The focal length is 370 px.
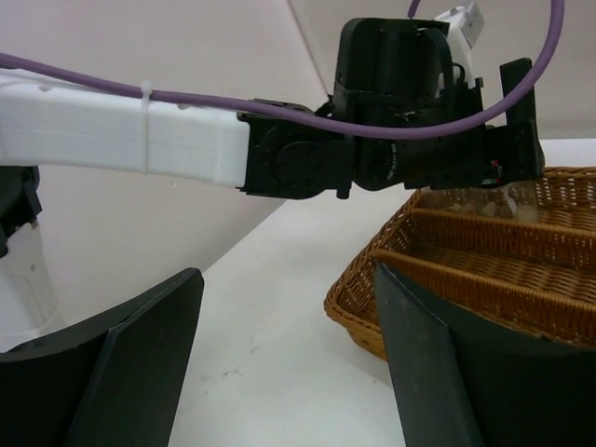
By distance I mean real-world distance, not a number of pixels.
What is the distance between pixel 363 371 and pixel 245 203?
543 millimetres

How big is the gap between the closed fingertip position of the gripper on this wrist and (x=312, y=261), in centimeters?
46.1

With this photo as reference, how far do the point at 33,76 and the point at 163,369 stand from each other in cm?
23.6

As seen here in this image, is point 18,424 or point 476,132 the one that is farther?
point 476,132

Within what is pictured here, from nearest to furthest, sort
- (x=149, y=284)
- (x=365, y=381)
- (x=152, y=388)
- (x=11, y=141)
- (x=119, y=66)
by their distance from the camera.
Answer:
(x=152, y=388) < (x=11, y=141) < (x=365, y=381) < (x=119, y=66) < (x=149, y=284)

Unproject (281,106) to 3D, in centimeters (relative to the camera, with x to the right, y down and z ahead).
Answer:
(-1.4, -9.3, 28.3)

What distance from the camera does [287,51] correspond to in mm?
860

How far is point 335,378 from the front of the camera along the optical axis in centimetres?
40.9

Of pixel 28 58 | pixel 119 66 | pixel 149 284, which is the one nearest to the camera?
pixel 28 58

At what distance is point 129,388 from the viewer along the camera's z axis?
8.7 centimetres

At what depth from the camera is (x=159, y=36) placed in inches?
26.93

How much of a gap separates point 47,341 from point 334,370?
38.0 centimetres

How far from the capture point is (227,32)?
2.508 feet

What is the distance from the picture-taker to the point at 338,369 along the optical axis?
1.364 ft

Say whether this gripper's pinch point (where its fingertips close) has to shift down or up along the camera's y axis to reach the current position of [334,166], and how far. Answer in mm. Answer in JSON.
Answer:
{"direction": "up", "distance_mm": 63}

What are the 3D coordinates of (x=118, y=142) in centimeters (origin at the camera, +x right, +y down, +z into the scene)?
(-12.2, -5.6, 24.5)

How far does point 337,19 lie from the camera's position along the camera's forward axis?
0.771 meters

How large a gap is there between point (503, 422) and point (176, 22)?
0.813m

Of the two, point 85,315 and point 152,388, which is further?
point 85,315

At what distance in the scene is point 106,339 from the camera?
78mm

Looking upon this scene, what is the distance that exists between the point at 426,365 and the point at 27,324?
13.66 inches

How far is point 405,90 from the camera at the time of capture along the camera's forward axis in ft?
0.858

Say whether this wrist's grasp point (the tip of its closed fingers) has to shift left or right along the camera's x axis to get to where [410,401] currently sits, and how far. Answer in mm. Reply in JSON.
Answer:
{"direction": "right", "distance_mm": 36}

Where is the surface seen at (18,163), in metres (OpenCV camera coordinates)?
(-0.189, -0.043, 0.243)

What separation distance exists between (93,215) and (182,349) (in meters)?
0.641

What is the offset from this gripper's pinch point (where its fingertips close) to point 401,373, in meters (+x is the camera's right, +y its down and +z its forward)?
(0.036, 0.026, -0.038)

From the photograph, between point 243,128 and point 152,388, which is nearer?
point 152,388
